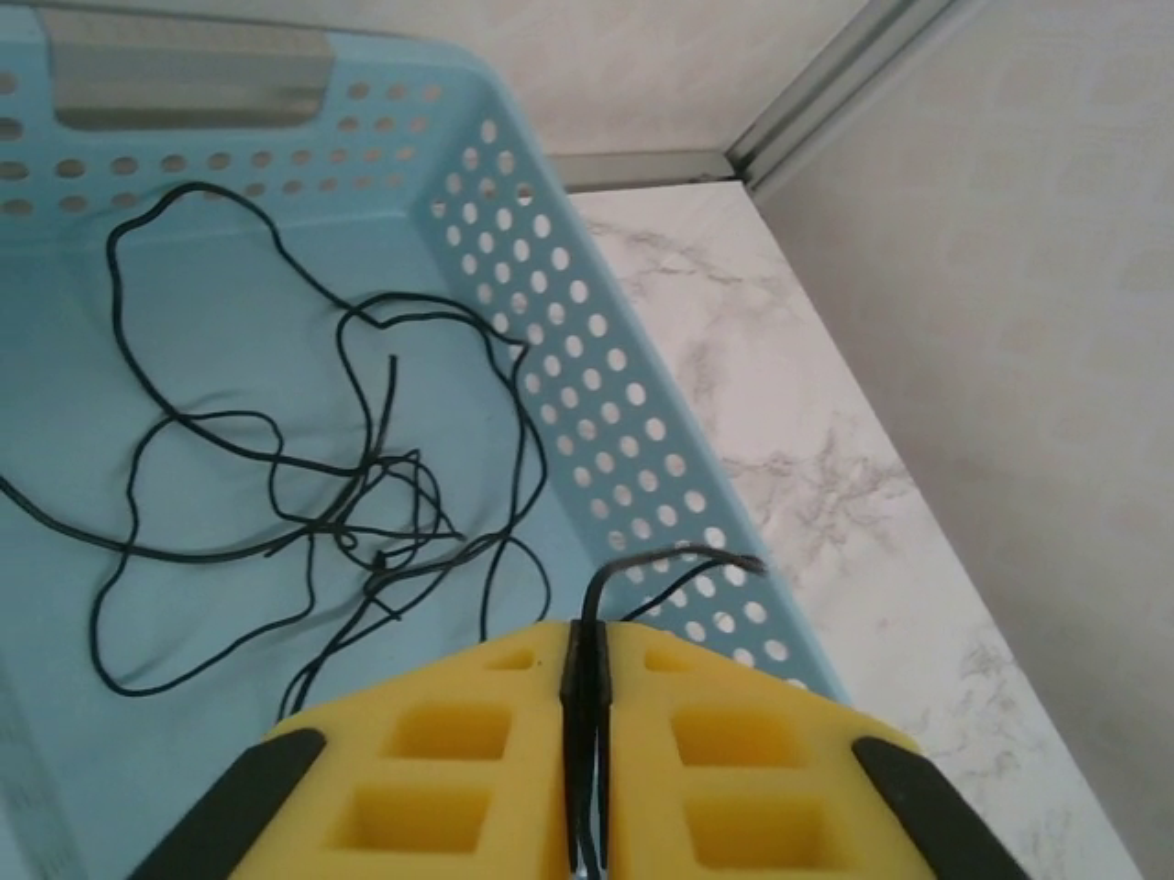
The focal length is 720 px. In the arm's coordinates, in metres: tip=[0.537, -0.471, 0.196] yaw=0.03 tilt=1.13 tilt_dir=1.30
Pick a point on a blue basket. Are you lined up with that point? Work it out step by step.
Blue basket: at (551, 349)
Going straight down, the gripper lands at: (303, 764)
Offset right in the picture ≈ 0.056 m
Offset up in the picture ≈ 0.152 m
Picture right, in the arm's axes = (cos(yaw), sin(yaw)) = (cos(0.03), sin(0.03)) = (1.000, 0.030)
Picture up, in the arm's axes = (-sin(yaw), cos(yaw)) = (-0.030, 1.000)
Move = offset right × picture right + offset up × picture up = 0.056 × (1.000, 0.030) + 0.152 × (-0.030, 1.000) = (0.051, 0.154) m
Target = tip + move = (0.537, -0.471) + (0.051, 0.154) = (0.588, -0.317) m
Length of the move = √(0.051² + 0.154²) = 0.162 m
Lined up (within 0.02 m)? 0.162 ≥ 0.02, so no
